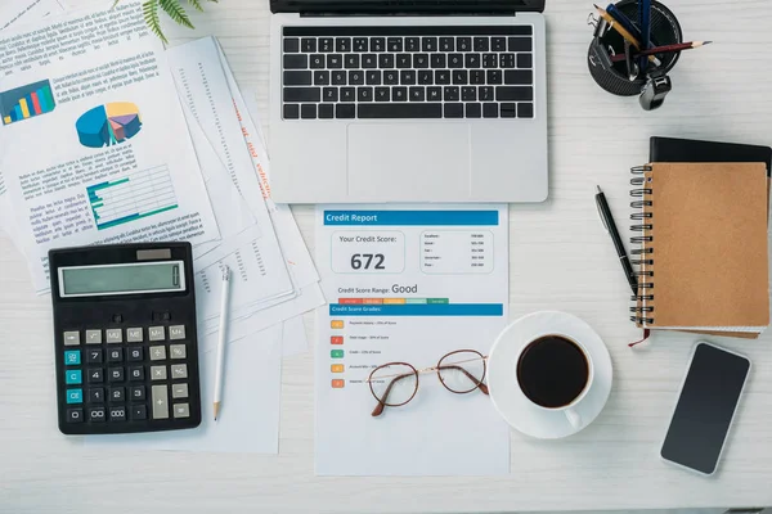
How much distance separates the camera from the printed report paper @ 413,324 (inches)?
43.5 inches.
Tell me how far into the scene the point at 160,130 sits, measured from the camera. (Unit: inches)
44.0 inches.
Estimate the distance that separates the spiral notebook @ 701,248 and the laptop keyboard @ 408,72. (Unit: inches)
14.5 inches.
